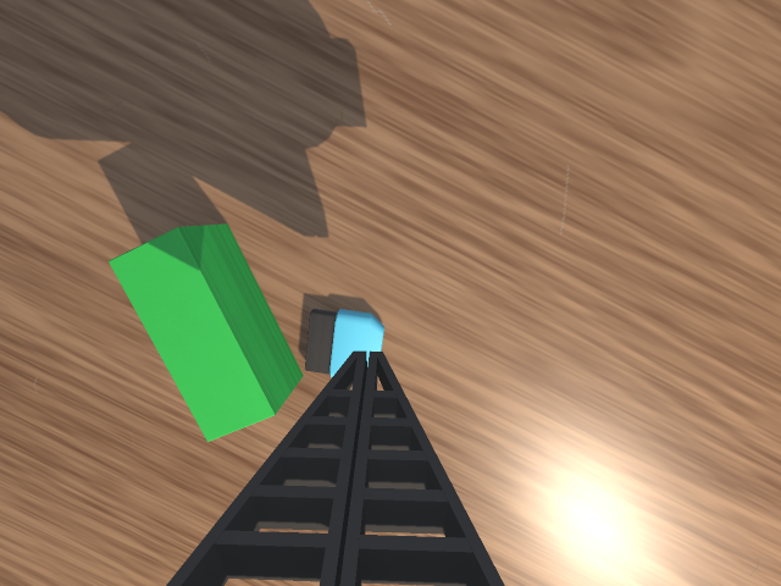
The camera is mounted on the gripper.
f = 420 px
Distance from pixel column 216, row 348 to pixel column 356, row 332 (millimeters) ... 53 millimeters
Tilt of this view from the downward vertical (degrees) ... 12 degrees
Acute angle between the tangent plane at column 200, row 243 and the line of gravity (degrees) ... 0 degrees
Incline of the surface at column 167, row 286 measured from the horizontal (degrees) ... 0 degrees
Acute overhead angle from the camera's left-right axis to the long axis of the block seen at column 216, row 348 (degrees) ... 66 degrees
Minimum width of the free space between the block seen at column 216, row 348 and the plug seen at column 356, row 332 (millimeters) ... 4 millimeters
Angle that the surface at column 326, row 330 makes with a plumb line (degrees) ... 89 degrees
